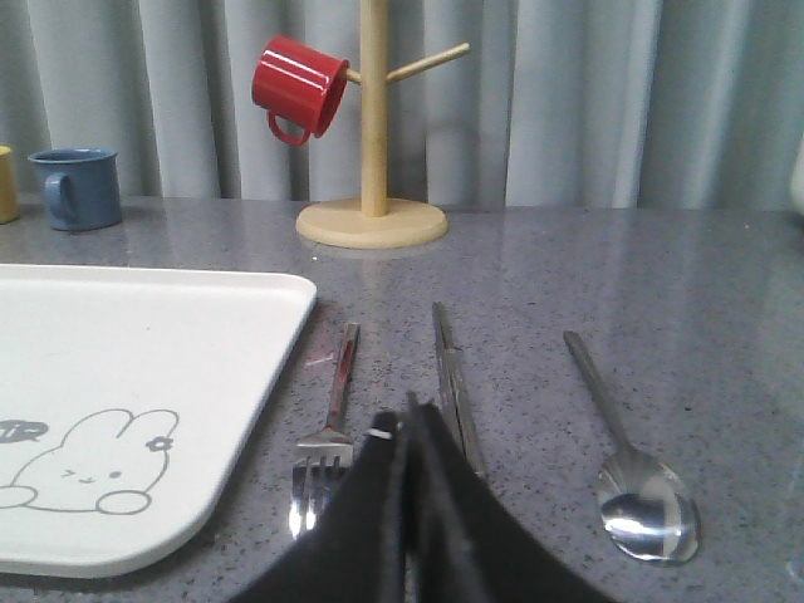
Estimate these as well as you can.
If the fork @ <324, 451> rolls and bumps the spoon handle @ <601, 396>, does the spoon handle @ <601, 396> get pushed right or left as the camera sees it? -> right
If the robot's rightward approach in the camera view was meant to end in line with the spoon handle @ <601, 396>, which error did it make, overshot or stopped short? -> stopped short
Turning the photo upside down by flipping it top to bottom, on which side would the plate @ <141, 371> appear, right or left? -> left
